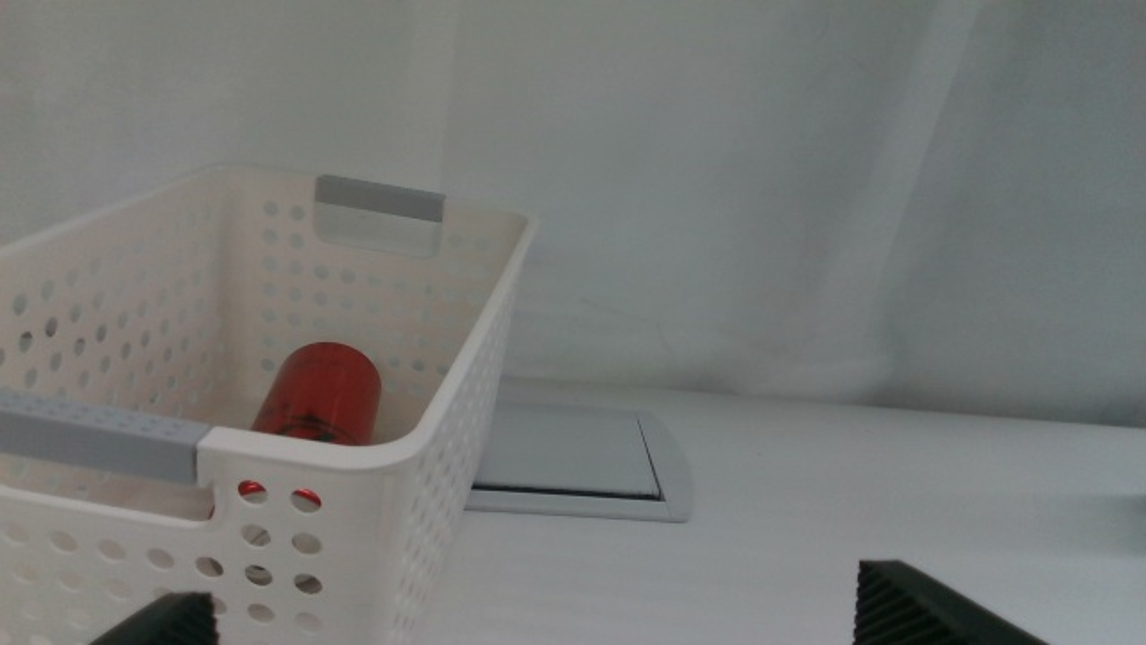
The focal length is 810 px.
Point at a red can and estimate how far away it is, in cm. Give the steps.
Position in the image: (319, 405)
Opposite edges: (275, 382), (379, 401)
Span in the image = √((379 - 275)² + (401 - 382)²) = 106 px
Actual span ≈ 5.2 cm
Distance from the camera = focal length × actual span / span in the image = 810 × 5.2 / 106 = 39.7 cm
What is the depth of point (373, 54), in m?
0.47
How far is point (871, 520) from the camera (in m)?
0.45
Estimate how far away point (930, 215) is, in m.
0.56
